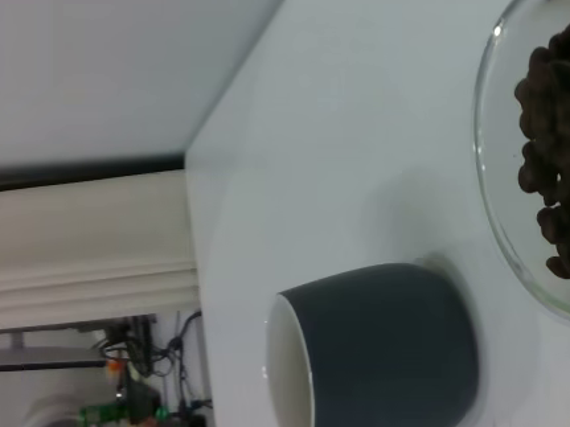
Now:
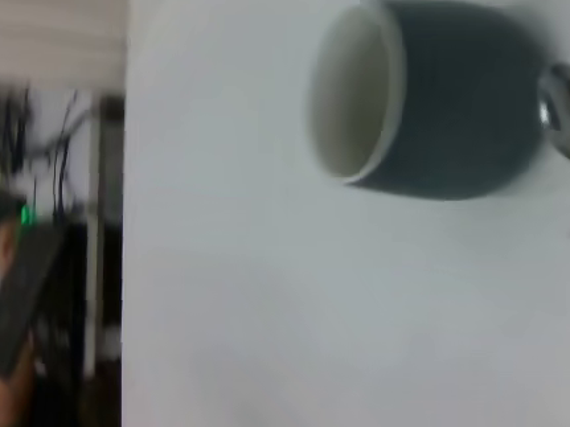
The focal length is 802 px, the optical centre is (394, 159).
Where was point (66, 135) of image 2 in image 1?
[180, 338]
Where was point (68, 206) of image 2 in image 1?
[189, 401]
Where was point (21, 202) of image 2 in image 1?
[156, 400]
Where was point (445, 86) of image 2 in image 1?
[353, 369]
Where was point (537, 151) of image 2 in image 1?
[471, 391]
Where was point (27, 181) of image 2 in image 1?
[158, 379]
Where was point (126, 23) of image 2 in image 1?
[192, 249]
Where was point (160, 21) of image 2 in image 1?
[215, 247]
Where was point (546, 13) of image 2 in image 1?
[456, 261]
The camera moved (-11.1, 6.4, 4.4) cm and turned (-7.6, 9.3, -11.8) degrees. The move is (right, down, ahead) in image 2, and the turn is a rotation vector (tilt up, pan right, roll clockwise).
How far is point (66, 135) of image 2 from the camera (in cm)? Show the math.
Match in image 1: (180, 338)
Lens distortion: small
Corrected for the turn = (180, 338) rotated by (7.6, -9.3, 11.8) degrees = (15, 174)
Shift in x = 15 - 66 = -51 px
Pixels from centre = 15 - 394 = -379 px
Depth = (focal length * move right - pixels from centre * move ahead) / shift = (802 * (-11.1) - (-379) * 4.4) / (-51) = (-8902.2 - (-1667.6)) / (-51) = -7234.6 / (-51) = 141.9 cm
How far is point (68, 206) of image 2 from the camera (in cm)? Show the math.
Match in image 1: (189, 401)
Lens distortion: small
Corrected for the turn = (189, 401) rotated by (7.6, -9.3, 11.8) degrees = (15, 239)
Shift in x = 15 - 68 = -53 px
Pixels from centre = 15 - 394 = -379 px
Depth = (focal length * move right - pixels from centre * move ahead) / shift = (802 * (-11.1) - (-379) * 4.4) / (-53) = (-8902.2 - (-1667.6)) / (-53) = -7234.6 / (-53) = 136.5 cm
